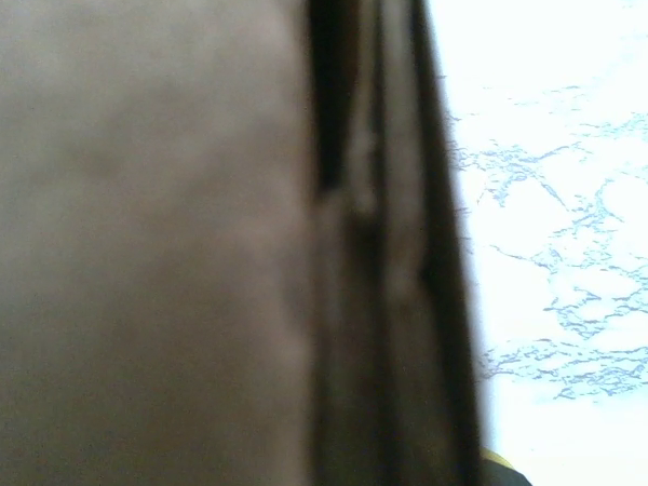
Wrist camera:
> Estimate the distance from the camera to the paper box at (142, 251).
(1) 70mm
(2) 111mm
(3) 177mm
(3) 177mm
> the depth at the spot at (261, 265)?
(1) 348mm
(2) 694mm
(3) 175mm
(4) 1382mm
(3) 175mm
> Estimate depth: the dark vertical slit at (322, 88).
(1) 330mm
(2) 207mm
(2) 207mm
